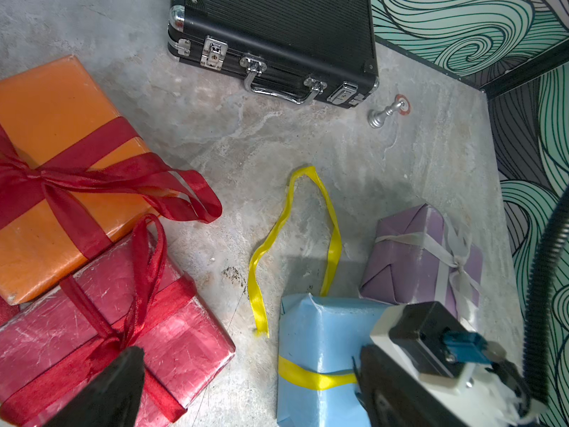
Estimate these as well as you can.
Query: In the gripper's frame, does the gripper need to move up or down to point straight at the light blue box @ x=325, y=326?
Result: You'd move down.
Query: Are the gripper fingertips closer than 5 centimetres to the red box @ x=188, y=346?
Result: No.
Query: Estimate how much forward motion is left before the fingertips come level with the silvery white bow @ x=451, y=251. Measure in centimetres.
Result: About 21.3 centimetres along the axis.
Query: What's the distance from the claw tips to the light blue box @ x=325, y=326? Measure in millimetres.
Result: Around 172 millimetres, I'd say.
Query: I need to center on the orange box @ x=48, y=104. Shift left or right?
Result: The answer is left.
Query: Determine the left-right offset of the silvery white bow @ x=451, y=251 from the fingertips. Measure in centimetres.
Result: Approximately 27.8 centimetres right.
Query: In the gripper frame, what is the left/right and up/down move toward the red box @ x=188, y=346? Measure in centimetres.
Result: It's 5.1 centimetres left and 8.7 centimetres down.
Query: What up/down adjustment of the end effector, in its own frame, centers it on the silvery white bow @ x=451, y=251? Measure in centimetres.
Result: You'd move 10.0 centimetres down.
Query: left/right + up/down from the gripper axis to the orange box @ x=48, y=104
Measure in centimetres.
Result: Go 15.6 centimetres left and 7.8 centimetres up.
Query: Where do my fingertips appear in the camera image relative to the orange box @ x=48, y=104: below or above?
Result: The fingertips appear below the orange box @ x=48, y=104 in the camera image.
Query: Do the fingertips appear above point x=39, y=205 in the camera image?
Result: No.
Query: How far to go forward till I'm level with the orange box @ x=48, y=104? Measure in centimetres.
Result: Roughly 13.9 centimetres ahead of the tips.
